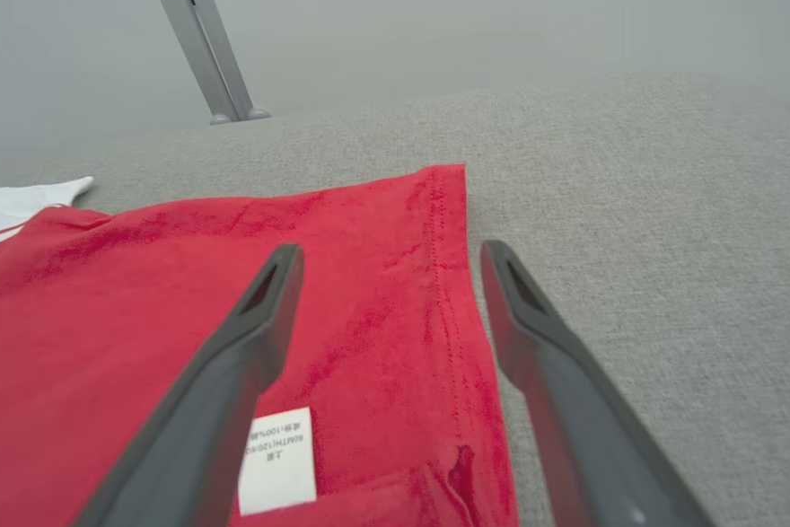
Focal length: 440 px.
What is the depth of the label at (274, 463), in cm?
14.7
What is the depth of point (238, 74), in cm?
70.6
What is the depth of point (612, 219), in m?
0.231
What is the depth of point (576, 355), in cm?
7.3
